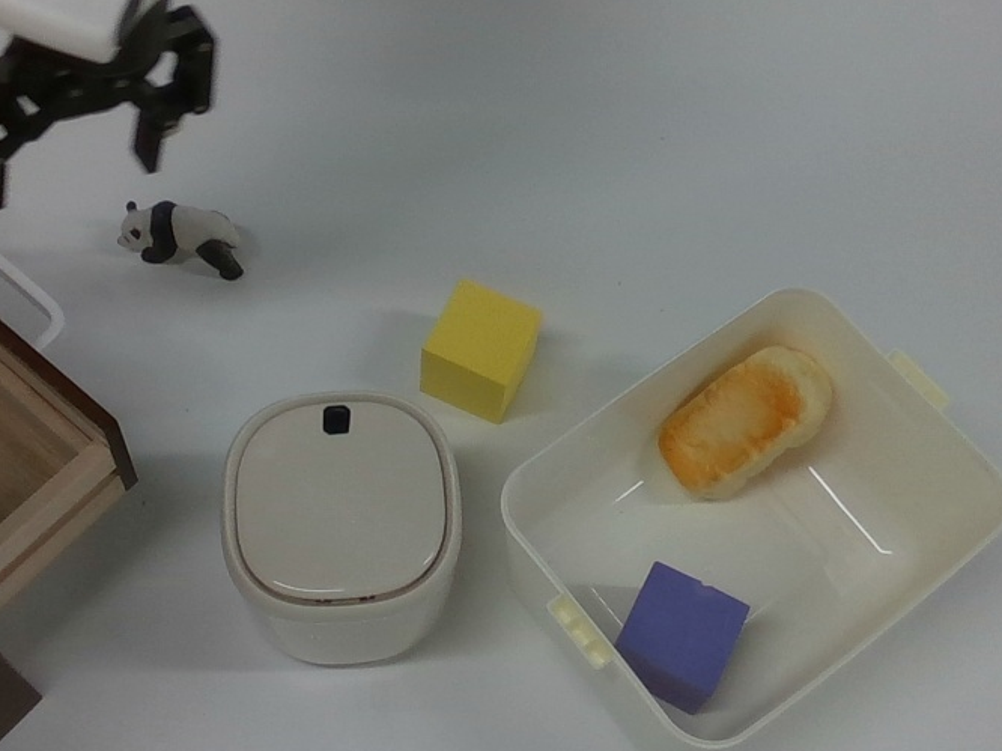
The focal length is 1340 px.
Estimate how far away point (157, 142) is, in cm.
76.2
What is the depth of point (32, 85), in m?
0.667
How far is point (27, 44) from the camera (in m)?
0.646
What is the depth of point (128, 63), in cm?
65.4
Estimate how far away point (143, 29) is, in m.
0.643
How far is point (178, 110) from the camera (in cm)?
75.5
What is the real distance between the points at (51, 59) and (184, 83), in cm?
11.7
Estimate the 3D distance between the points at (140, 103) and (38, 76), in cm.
6.4
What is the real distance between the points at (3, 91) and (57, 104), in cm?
3.6
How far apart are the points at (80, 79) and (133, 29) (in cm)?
6.1
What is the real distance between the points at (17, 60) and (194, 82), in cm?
10.3
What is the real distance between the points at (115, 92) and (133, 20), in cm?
8.1
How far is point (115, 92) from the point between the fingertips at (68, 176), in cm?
7.5
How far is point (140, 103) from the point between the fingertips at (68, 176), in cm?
7.6
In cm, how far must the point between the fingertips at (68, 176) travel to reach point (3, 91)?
7.7
